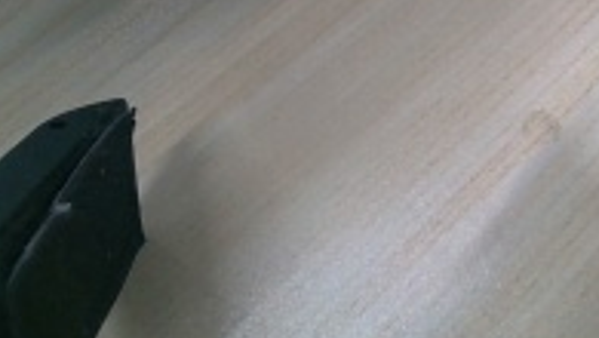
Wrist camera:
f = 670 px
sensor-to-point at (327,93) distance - 11.3 centimetres
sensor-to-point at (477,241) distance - 10.2 centimetres
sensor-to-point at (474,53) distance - 11.5 centimetres
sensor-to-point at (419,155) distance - 10.8 centimetres
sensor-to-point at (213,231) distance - 10.5 centimetres
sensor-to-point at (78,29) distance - 11.9 centimetres
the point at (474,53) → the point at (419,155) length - 2.2 centimetres
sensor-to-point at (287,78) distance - 11.4 centimetres
